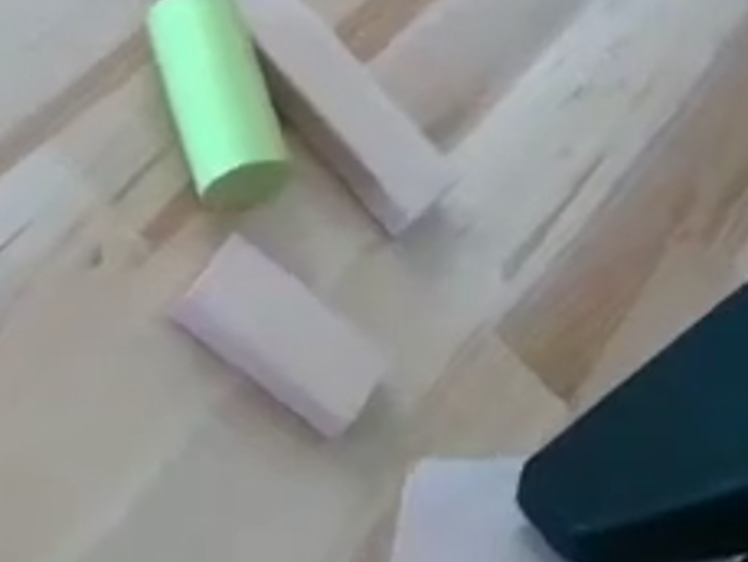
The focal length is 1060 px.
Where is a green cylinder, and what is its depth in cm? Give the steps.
Position in the image: (213, 73)
Edge pixels: (171, 112), (264, 81)
Span in the image = sqrt((264 - 171)**2 + (112 - 81)**2) = 98 px
Real span ~ 2.9 cm
Depth = focal length * real span / span in the image = 1060 * 2.9 / 98 = 31.4 cm
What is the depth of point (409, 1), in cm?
38.9
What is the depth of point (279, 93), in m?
0.342
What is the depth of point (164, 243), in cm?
30.7
